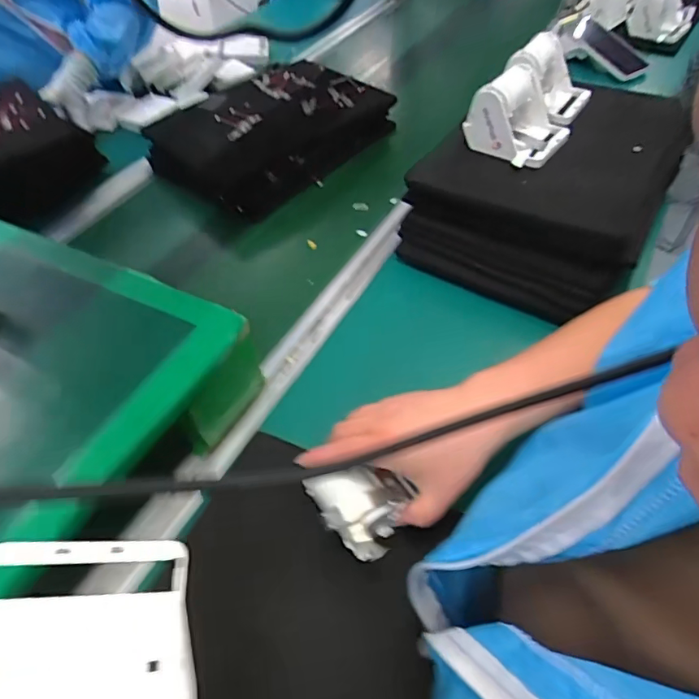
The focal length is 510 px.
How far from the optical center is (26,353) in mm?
454

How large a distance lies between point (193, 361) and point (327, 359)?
172 millimetres

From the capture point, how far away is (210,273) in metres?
0.711

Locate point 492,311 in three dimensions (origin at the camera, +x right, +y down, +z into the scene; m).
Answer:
(0.168, -0.044, 0.593)

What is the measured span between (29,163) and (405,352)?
1.948 ft

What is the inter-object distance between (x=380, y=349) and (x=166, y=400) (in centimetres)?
25.5

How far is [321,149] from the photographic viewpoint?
76.1 centimetres

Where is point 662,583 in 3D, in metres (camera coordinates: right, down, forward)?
(0.138, 0.103, 0.223)

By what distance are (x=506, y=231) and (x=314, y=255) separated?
27.2 centimetres

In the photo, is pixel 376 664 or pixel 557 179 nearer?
pixel 376 664

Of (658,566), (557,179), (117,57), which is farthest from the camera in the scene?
(117,57)

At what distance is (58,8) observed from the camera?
920mm

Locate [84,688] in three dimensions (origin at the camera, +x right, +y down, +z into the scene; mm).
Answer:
(-122, 156, 233)

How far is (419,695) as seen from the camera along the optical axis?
1.166 ft

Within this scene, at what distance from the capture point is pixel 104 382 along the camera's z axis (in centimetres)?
43.5

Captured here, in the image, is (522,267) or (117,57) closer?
(522,267)

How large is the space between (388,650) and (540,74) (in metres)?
0.688

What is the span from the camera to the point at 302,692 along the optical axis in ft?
1.162

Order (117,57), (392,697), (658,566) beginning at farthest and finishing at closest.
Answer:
(117,57) > (392,697) > (658,566)

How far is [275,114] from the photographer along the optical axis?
827mm

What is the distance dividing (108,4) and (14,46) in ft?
0.656

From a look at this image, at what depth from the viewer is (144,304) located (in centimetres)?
47.7

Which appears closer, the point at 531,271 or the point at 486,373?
the point at 486,373
